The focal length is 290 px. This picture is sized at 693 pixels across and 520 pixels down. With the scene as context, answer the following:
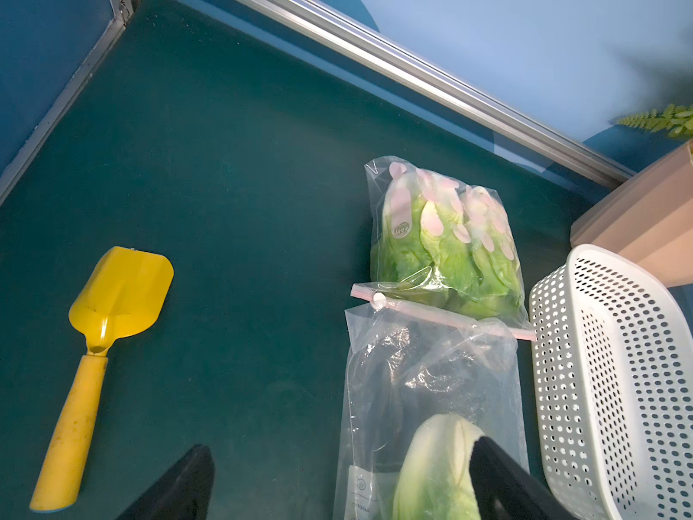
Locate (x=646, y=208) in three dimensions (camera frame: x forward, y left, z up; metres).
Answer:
(0.436, -0.431, 0.068)

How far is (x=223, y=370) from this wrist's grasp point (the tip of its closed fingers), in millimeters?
221

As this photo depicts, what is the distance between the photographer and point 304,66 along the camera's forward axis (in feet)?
1.586

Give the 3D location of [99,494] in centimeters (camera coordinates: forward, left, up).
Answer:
(20.9, 19.3, -17.1)

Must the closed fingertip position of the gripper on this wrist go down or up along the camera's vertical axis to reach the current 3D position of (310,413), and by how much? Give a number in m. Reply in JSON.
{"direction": "down", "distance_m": 0.089}

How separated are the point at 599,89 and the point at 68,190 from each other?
2.328 feet

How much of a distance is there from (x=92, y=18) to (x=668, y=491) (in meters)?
0.935

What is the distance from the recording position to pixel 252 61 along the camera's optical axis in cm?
44.9

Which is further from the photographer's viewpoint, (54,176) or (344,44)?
(344,44)

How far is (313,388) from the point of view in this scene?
29.5 centimetres

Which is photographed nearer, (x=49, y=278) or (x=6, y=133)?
(x=49, y=278)

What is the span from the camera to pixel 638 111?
487mm

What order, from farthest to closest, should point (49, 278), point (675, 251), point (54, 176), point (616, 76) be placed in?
point (616, 76), point (675, 251), point (54, 176), point (49, 278)

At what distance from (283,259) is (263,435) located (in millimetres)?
173

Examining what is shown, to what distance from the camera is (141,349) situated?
0.257 metres

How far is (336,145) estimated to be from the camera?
443 millimetres

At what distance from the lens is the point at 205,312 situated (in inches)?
11.38

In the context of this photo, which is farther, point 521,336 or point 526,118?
point 526,118

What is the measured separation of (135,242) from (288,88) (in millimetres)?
303

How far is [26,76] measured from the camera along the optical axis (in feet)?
1.031

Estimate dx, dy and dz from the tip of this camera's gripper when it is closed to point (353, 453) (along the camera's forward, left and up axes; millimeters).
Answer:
(185, -9, -122)

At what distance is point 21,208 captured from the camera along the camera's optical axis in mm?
271

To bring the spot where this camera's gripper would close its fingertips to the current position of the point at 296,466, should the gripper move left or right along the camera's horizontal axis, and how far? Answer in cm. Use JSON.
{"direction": "left", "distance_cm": 4.5}

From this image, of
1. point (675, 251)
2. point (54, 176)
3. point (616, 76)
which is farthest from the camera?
point (616, 76)

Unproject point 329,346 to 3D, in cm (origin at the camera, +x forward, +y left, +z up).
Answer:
(31.9, 2.0, -9.2)

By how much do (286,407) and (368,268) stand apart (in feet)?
0.599

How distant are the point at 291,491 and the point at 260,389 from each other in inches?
3.54
